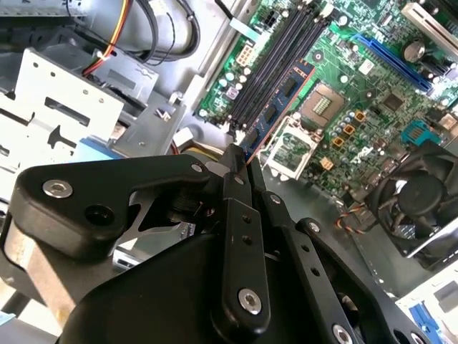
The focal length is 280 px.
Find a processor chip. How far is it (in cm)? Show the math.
Location: (323, 104)
Endpoints: (311, 120), (333, 90)
Size in pixels = sqrt((333 - 311)^2 + (120 - 90)^2) = 37 px
True size ≈ 4.0 cm
Distance = focal length * true size / size in pixels = 280 * 4.0 / 37 = 30.3 cm
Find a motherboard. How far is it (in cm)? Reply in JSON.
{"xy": [342, 85], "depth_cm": 31.3}
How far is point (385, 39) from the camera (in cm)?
28.9
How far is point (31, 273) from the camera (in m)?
0.07
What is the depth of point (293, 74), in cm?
14.2
